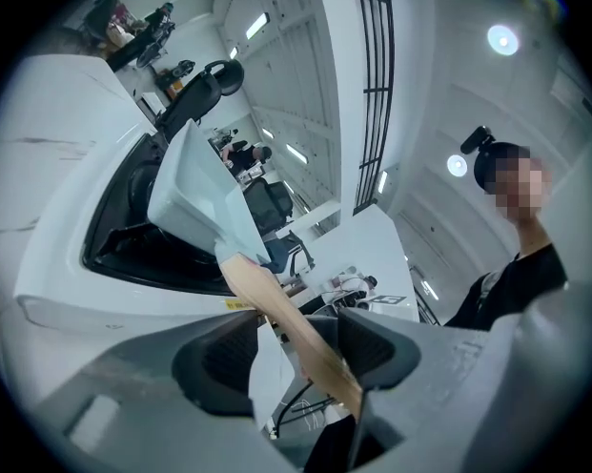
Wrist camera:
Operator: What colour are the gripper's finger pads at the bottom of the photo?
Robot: Black
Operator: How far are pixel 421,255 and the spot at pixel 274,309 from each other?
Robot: 6.19 m
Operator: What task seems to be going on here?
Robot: Apparently handling or moving a white tray-like container
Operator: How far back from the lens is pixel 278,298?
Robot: 0.08 m
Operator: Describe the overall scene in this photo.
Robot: A tilted fisheye view shows a bright indoor workspace with white walls, ceiling lights and chairs. A white, open, tray-like container sits near the middle, with a long tan shape reaching towards it past the gripper. A person in a dark cap and dark top, with their face blurred, is on the right, and there is another person in the background.
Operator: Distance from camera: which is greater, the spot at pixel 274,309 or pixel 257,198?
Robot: pixel 257,198
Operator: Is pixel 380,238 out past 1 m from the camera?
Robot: yes
